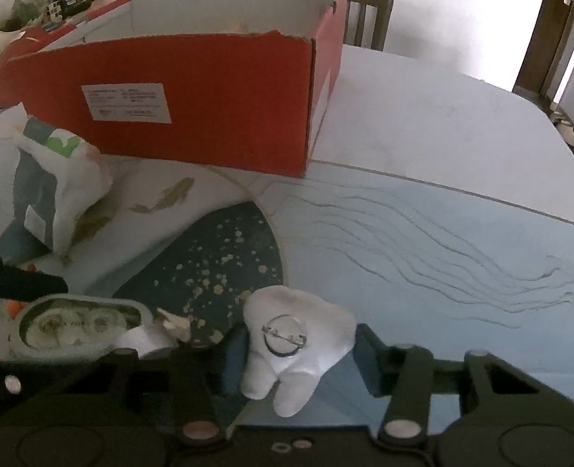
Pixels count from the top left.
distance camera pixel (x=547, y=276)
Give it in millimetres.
197
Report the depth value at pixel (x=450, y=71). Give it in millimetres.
415
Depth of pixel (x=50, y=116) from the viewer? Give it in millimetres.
247
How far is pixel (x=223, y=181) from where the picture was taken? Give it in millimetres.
248
